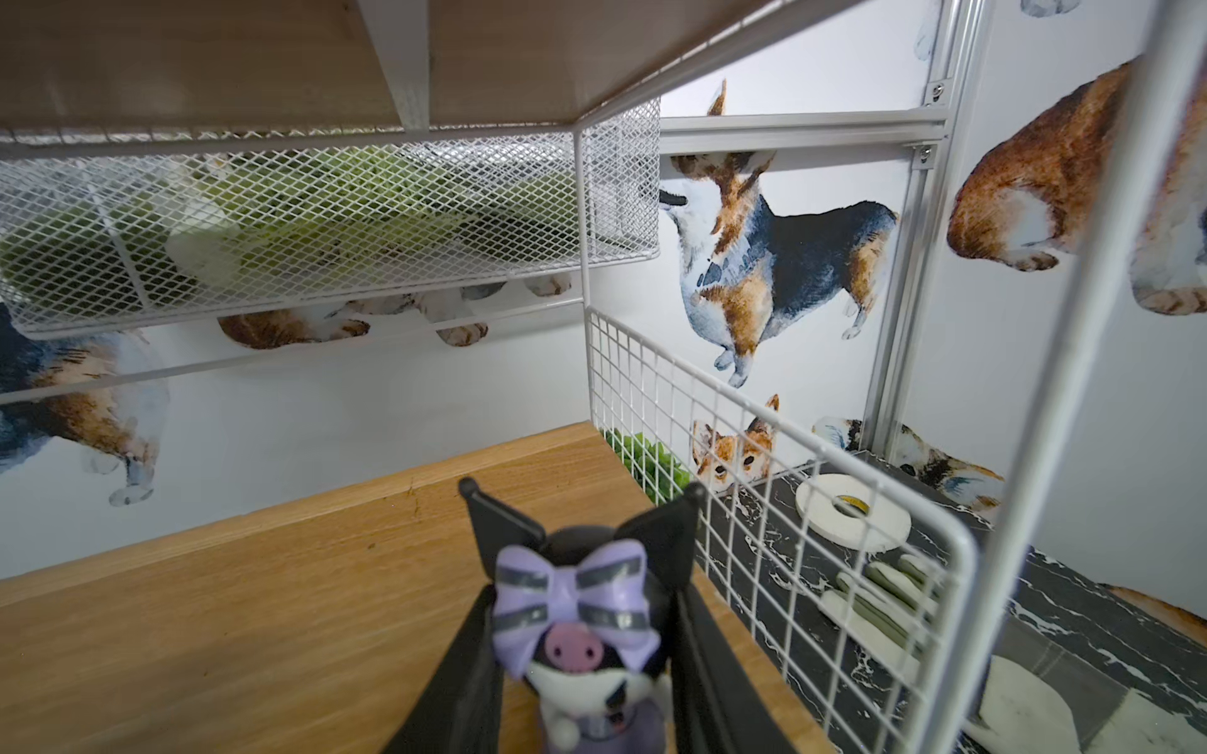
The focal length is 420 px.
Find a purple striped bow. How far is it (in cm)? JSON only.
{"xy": [588, 592], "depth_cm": 7.0}
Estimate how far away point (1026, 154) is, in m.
0.455
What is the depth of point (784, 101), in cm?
45.7
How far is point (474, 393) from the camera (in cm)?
44.5
